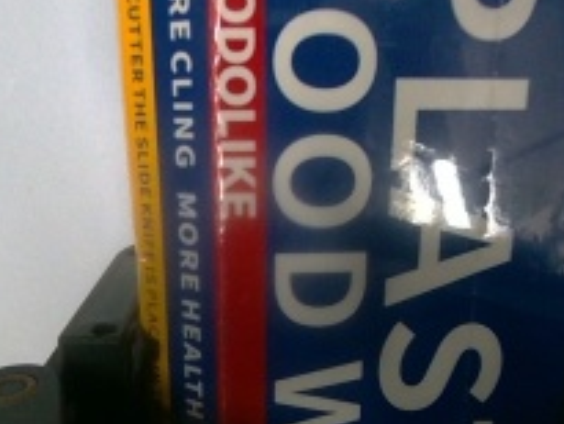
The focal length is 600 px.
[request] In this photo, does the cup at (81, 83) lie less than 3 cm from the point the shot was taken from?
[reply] I can't tell, because I don't see any cup.
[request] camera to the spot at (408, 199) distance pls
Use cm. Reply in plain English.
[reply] 6.7 cm or so.
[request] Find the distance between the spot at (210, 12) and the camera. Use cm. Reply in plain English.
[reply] The spot at (210, 12) sits about 6.2 cm away.
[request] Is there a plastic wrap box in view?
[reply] Yes.
